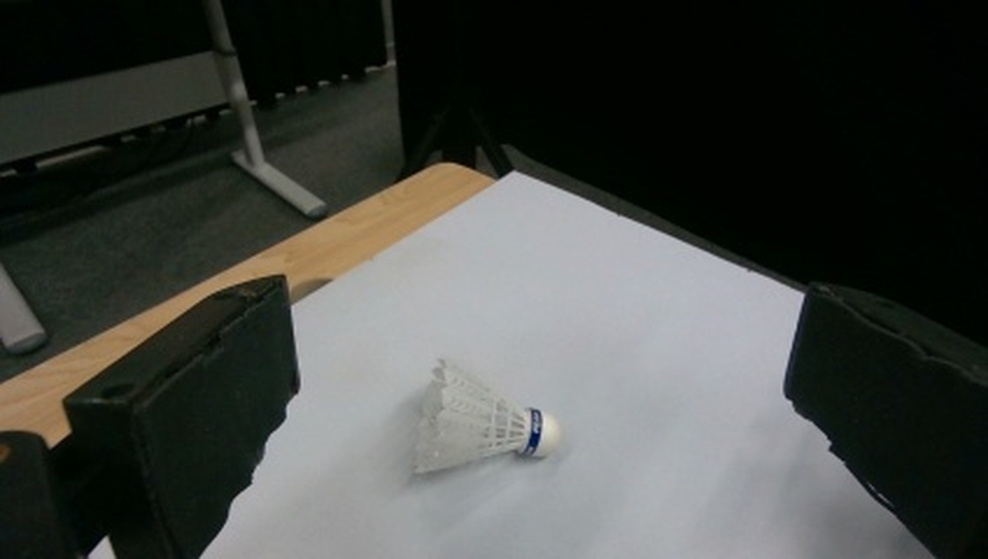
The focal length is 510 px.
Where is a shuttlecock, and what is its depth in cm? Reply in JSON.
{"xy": [478, 422], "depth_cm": 26.0}
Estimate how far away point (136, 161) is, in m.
1.731
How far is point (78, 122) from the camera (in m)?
1.325
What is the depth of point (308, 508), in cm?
26.2
